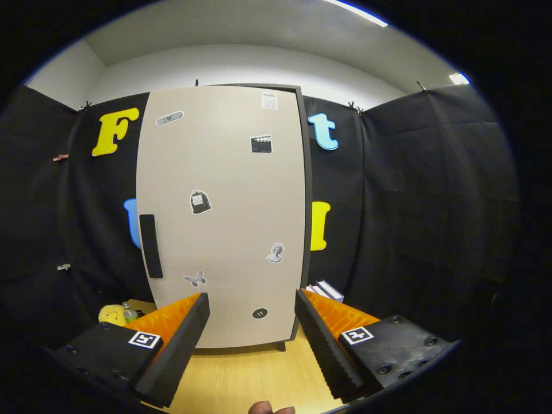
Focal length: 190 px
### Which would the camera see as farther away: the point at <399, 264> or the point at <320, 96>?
The point at <320, 96> is the farther one.

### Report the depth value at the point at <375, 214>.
92.1 centimetres from the camera.

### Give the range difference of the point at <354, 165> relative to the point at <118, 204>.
By about 30.7 centimetres.

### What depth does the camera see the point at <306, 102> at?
The point at <306, 102> sits about 87.8 centimetres away.

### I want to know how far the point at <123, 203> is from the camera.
The point at <123, 203> sits about 64.2 centimetres away.

